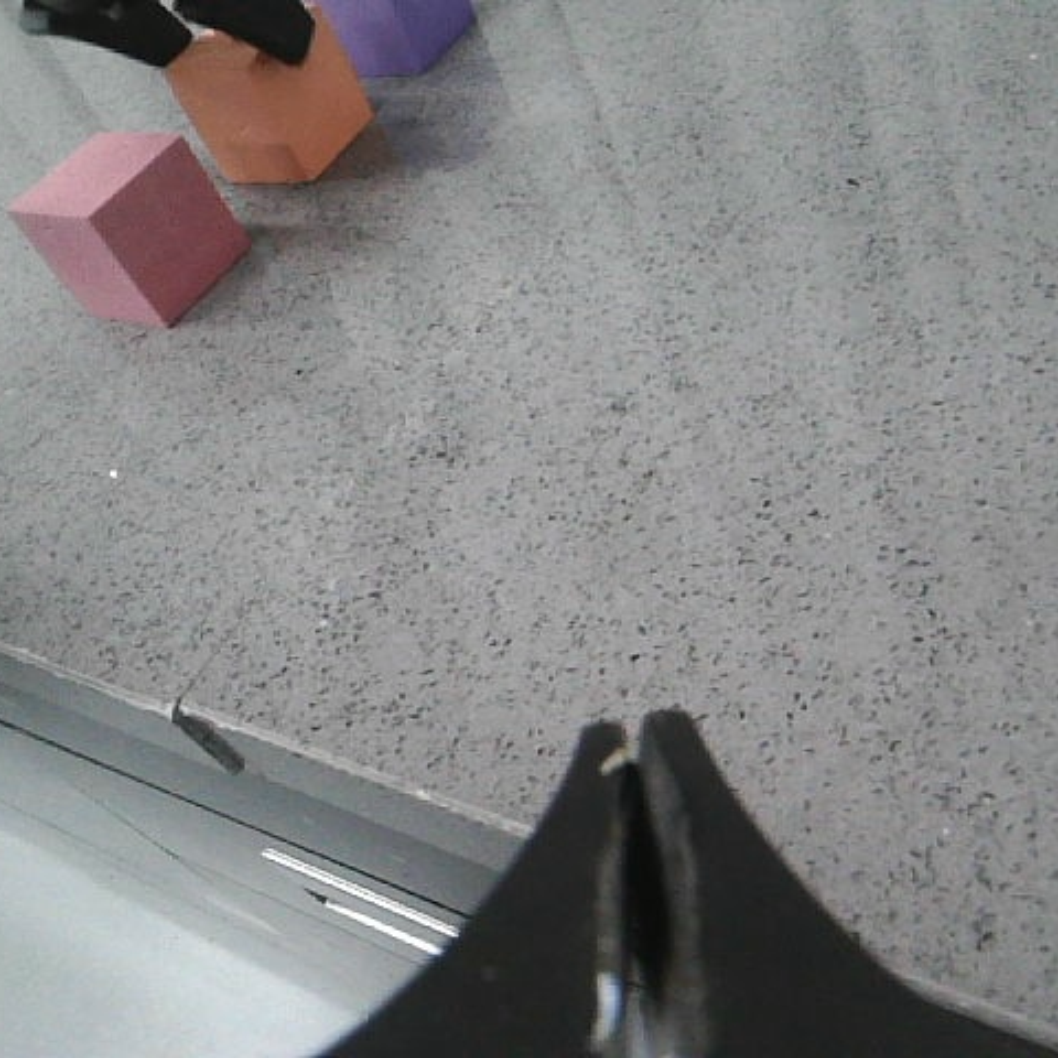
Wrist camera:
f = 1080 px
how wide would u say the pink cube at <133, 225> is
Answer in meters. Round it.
0.08 m
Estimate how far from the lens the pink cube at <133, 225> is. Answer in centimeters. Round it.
45 cm
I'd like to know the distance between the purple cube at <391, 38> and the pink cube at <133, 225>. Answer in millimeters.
200 mm
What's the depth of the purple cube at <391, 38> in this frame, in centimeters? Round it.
58 cm
